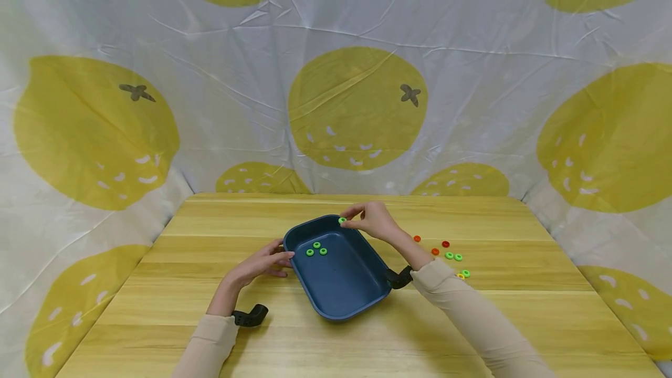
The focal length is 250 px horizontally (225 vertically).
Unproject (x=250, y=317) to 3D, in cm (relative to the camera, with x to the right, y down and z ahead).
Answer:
(-15.9, 24.5, 42.7)

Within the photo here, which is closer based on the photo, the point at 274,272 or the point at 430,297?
the point at 430,297

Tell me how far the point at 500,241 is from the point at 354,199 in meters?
0.402

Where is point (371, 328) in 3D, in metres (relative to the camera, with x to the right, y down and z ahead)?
(0.053, 0.294, 0.471)

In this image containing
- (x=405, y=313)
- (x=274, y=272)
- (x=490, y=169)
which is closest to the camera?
(x=405, y=313)

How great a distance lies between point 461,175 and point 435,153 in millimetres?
120

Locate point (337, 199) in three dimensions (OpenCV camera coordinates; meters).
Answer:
(-0.018, 0.035, 0.759)

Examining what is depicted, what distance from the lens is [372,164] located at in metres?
0.679

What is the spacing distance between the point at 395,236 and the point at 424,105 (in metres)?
0.353

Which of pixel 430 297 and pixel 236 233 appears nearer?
pixel 430 297

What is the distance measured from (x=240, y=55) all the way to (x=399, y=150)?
1.391ft

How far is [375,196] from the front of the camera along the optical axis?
2.507 ft

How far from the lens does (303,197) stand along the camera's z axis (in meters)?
0.751

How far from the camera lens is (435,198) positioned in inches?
29.67

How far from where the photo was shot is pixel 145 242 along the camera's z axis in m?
0.583

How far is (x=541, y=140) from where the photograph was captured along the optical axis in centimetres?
61.3

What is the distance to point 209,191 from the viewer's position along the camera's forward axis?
0.749m

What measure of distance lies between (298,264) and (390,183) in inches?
14.13

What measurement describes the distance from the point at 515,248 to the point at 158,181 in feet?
2.985

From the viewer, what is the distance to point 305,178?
2.361 feet

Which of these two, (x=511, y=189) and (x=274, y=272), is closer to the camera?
(x=274, y=272)

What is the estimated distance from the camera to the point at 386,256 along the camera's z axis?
1.801 ft

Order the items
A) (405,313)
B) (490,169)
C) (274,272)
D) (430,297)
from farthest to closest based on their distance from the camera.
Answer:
(490,169) > (274,272) > (405,313) > (430,297)
